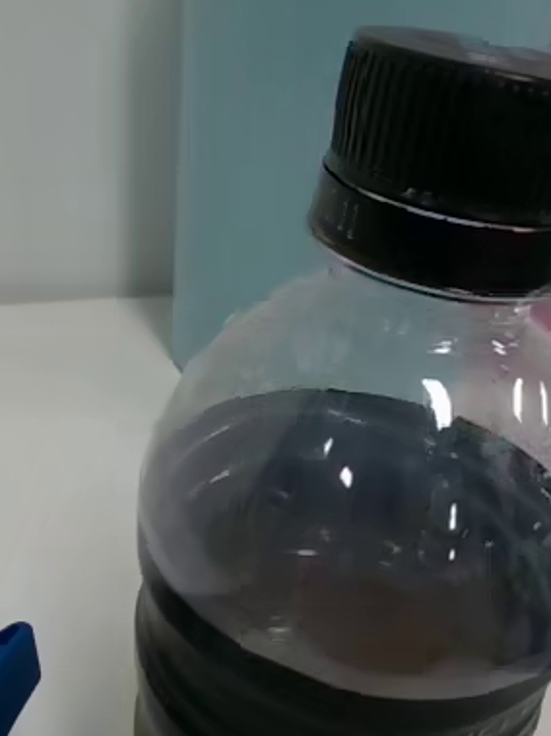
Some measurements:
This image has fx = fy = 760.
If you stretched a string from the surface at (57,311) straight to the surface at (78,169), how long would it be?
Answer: approx. 7.4 centimeters
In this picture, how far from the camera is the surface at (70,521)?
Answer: approx. 27.9 centimeters
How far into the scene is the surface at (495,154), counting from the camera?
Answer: approx. 8.1 centimeters
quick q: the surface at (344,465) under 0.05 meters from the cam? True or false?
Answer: false
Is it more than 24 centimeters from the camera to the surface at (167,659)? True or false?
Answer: false
